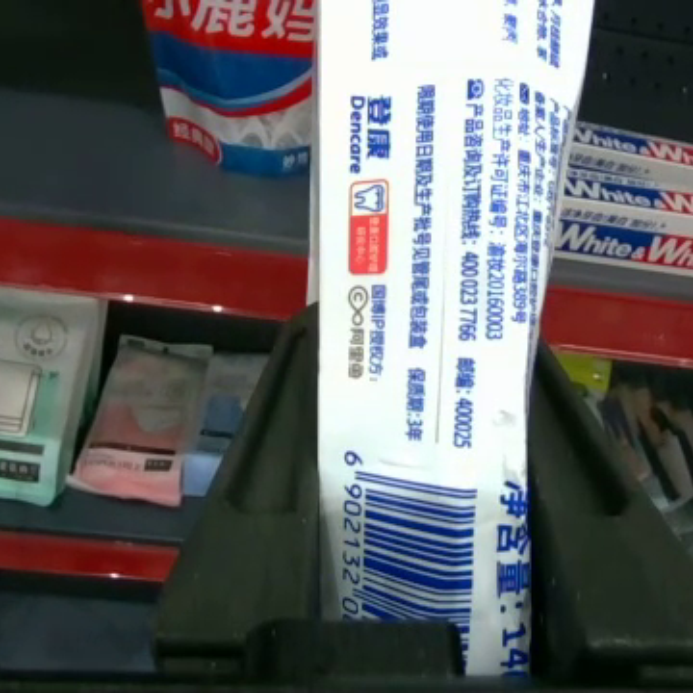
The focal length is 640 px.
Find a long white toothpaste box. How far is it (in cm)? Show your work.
Location: (643, 224)
Opposite edges: (678, 273), (690, 193)
Apparent span = √((690 − 678)² + (273 − 193)²) = 81 px
Physical span ≈ 4.9 cm
Distance = focal length × physical span ÷ apparent span = 640 × 4.9 ÷ 81 = 38.7 cm
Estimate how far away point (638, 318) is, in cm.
38.4
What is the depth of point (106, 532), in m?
0.675
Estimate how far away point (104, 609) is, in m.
0.991
